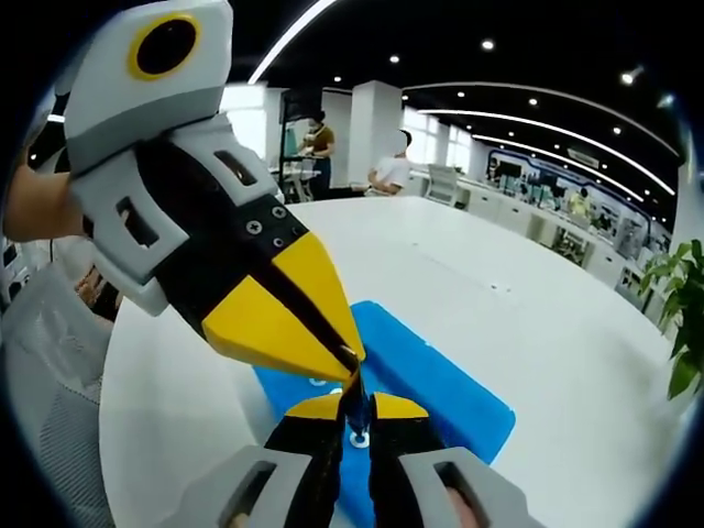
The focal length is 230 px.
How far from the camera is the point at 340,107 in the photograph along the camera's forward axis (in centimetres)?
328.6

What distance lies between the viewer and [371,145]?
9.708ft

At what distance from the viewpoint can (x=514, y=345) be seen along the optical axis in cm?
23.9

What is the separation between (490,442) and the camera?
0.340ft

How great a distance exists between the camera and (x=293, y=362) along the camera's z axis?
6.1cm

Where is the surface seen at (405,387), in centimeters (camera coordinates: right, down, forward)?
(4.4, 9.7, 18.6)

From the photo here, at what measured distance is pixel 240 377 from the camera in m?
0.185

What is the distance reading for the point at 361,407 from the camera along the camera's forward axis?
0.304 ft

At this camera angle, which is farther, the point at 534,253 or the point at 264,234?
the point at 534,253

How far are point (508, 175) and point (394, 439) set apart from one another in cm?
480.6

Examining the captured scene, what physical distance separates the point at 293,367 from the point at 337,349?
1.7cm

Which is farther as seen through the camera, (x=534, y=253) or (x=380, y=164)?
(x=380, y=164)

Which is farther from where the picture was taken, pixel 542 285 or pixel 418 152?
pixel 418 152

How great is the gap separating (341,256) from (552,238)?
4.212 m

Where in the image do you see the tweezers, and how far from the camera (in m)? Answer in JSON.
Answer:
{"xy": [355, 394], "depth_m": 0.089}

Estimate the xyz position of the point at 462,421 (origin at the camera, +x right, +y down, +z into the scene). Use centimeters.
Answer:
(8.3, 11.2, 14.1)

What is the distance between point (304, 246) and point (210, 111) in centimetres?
8.0

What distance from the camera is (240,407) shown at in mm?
159
